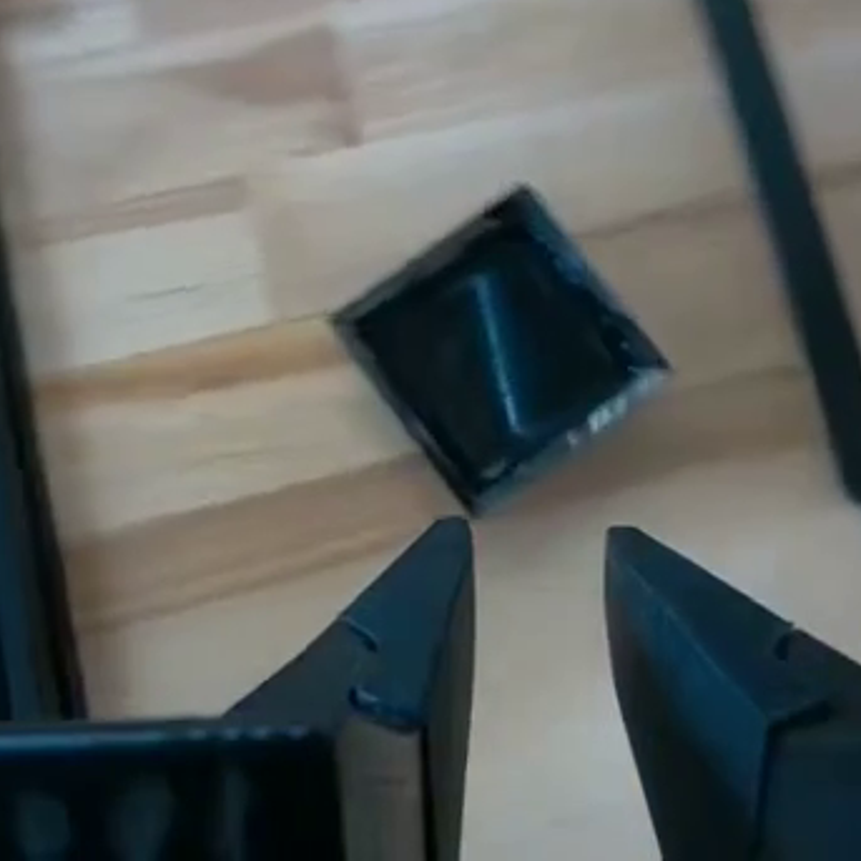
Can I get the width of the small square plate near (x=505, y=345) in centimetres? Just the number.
6.3
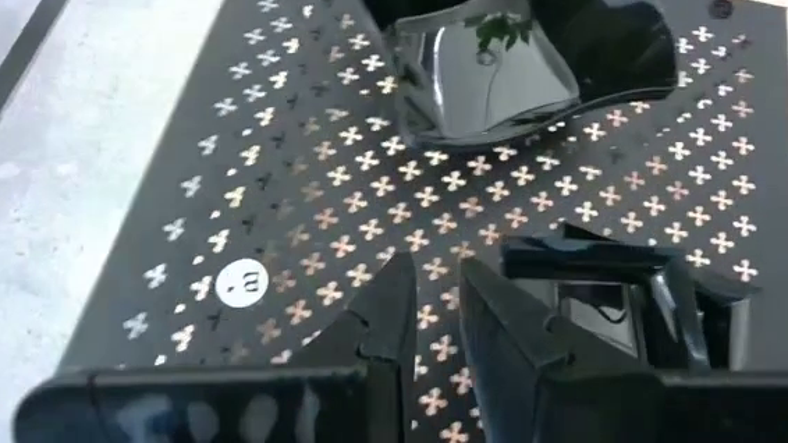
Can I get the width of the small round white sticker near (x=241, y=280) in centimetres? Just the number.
1.7
